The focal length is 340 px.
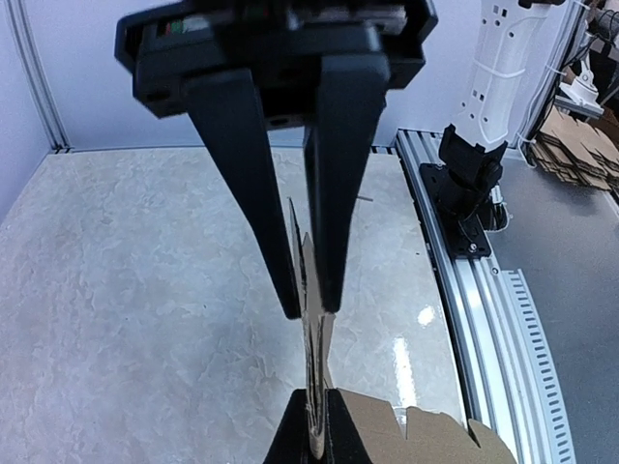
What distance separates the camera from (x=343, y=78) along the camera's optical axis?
80mm

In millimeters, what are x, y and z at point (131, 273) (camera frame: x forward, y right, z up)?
(398, -231, -52)

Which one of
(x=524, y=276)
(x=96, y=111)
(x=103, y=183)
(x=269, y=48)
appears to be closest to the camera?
(x=269, y=48)

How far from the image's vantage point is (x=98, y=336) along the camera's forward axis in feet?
1.103

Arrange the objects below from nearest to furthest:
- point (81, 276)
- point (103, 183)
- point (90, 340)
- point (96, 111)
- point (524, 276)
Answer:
1. point (90, 340)
2. point (81, 276)
3. point (524, 276)
4. point (103, 183)
5. point (96, 111)

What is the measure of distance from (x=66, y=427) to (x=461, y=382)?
0.448m

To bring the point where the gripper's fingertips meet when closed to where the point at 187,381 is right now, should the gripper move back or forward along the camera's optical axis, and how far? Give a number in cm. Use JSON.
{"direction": "forward", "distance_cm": 22.5}

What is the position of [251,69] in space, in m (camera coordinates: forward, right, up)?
(0.079, -0.015, 0.042)

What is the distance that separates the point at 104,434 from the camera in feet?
0.874

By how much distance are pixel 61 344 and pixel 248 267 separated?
0.855 ft

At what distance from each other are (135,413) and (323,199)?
1.090 ft

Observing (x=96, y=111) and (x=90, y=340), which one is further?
(x=96, y=111)

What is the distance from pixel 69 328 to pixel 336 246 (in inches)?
15.75

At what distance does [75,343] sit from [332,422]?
39.0cm

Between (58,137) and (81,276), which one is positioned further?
(58,137)

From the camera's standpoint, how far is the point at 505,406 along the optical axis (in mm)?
313

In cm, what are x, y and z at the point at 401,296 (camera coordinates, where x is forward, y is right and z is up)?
(40.7, 11.3, -7.8)

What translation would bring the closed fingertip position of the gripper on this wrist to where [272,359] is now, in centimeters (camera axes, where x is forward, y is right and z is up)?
(25.1, -4.2, -8.3)

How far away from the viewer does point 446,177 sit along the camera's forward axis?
1.556ft

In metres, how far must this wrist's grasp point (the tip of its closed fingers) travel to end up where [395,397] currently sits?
0.275

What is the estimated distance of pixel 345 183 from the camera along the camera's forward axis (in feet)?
0.300

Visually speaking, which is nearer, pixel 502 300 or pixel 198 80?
pixel 198 80

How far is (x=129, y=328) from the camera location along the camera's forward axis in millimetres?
350

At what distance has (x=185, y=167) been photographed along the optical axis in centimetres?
53.5

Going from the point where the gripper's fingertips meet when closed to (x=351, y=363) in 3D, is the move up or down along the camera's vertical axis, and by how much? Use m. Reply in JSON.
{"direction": "down", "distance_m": 0.090}

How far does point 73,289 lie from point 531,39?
0.618 m

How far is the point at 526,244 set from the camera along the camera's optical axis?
476mm
